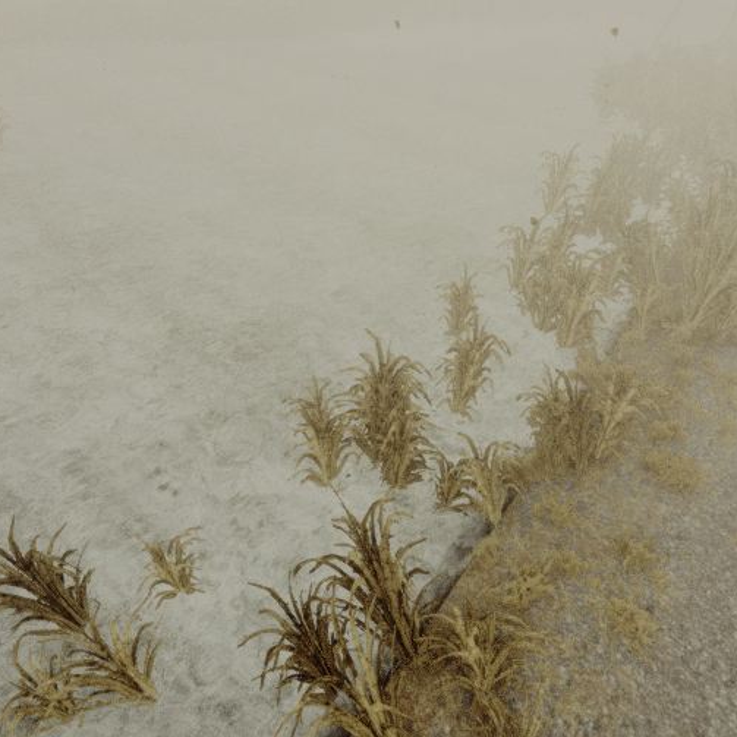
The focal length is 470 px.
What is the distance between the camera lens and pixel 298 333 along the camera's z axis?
28.4 feet

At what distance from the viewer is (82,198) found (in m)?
12.4

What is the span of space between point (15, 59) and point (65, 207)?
18.6 meters

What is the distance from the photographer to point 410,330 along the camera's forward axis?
8753 mm

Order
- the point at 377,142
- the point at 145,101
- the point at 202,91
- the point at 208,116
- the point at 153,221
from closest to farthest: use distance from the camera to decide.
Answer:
the point at 153,221
the point at 377,142
the point at 208,116
the point at 145,101
the point at 202,91

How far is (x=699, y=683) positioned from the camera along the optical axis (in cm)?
421

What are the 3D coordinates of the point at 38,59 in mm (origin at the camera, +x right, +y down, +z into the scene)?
(-16148, -15215, 23659)

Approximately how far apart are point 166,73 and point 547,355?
2325 cm

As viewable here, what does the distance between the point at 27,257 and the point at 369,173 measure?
29.8 feet

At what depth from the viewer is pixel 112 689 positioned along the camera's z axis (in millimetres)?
4060

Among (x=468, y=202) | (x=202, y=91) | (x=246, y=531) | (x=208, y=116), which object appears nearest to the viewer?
(x=246, y=531)

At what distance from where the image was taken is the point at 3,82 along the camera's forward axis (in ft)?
67.3

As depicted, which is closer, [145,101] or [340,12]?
[145,101]

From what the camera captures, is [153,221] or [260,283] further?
[153,221]

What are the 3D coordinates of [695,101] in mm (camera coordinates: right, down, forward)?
(10352, -8444, 14267)

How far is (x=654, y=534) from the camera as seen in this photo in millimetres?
5256

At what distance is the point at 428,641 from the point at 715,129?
1547 centimetres

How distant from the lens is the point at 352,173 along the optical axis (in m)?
14.3

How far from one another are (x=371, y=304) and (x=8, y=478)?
6247 millimetres

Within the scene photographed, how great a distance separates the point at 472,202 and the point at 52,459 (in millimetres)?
11252

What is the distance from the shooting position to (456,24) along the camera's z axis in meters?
34.0

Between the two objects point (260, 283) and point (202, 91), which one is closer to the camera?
point (260, 283)
